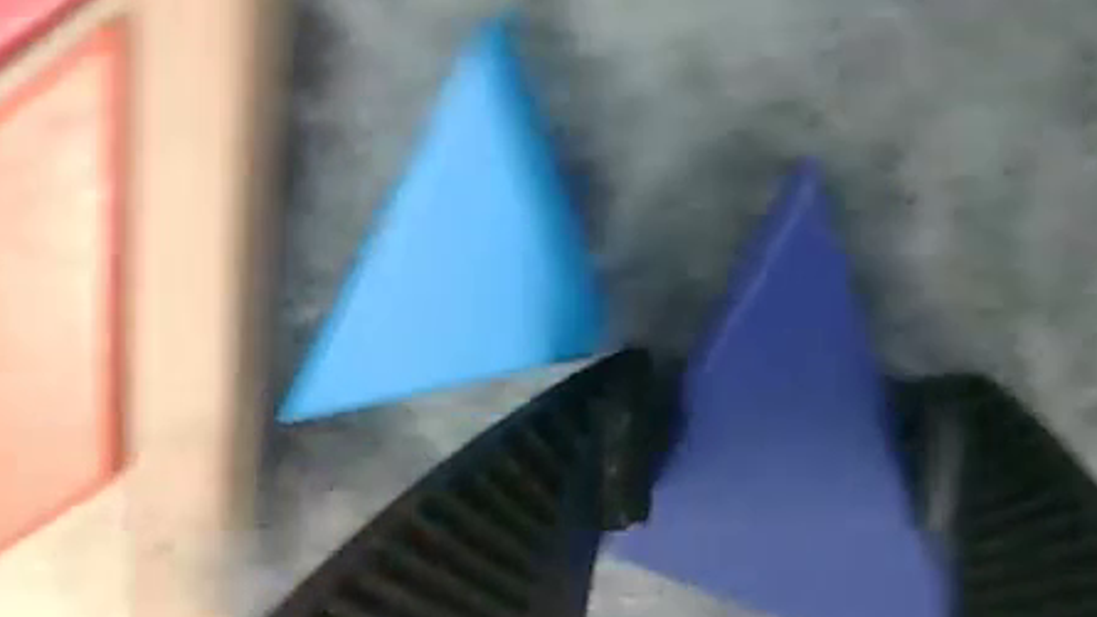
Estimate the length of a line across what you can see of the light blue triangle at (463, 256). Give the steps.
Real span ~ 2.4 cm
Edge pixels: (381, 214), (603, 328)
Apparent span = sqrt((603 - 381)**2 + (328 - 214)**2) = 250 px
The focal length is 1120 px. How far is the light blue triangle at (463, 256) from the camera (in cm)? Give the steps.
Depth = focal length * real span / apparent span = 1120 * 2.4 / 250 = 10.8 cm
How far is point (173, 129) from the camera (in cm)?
9.9
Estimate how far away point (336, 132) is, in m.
0.11
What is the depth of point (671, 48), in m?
0.10
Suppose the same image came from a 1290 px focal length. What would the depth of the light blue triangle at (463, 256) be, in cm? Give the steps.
Depth = focal length * real span / apparent span = 1290 * 2.4 / 250 = 12.4 cm
